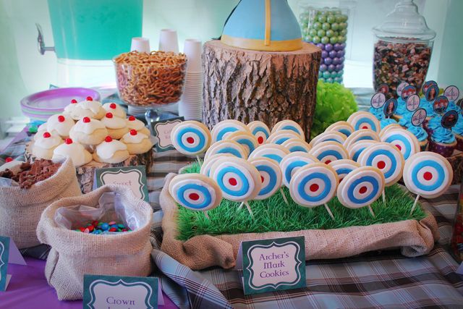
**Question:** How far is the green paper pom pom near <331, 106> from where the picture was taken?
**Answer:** Estimated at 129.3 cm.

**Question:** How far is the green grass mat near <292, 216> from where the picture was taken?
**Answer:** Estimated at 93.3 cm.

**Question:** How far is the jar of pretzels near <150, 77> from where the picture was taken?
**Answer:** Estimated at 119.2 cm.

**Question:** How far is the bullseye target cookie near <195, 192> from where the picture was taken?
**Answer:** Estimated at 85.8 cm.

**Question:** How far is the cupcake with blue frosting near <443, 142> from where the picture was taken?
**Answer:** Estimated at 113.6 cm.

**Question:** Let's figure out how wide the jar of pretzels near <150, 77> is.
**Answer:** Roughly 12.8 cm.

